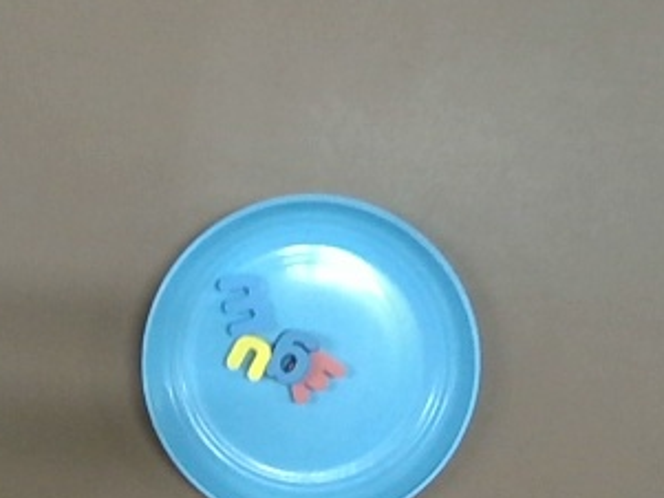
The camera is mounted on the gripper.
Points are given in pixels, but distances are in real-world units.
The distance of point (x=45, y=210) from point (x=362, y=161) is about 7.7 inches.
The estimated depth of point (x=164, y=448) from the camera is 20.4 inches.
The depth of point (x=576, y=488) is 21.2 inches.
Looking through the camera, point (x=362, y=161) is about 20.7 inches away.
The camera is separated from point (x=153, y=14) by 20.2 inches.
